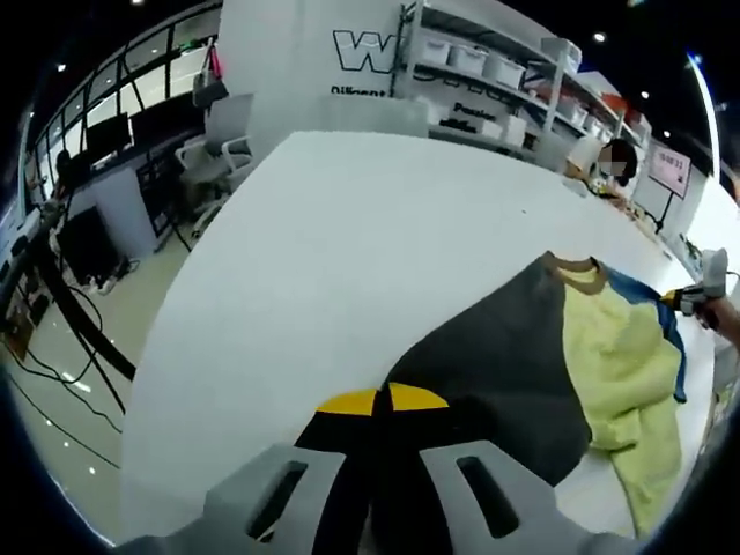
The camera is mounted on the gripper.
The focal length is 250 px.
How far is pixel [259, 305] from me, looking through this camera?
That's 17.3 cm.

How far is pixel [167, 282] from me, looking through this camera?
That's 112.6 cm.

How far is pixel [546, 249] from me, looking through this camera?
That's 28.7 cm.

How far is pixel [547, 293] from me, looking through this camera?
That's 20.7 cm.

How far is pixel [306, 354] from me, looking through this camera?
That's 14.9 cm.

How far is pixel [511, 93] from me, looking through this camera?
That's 142.9 cm.

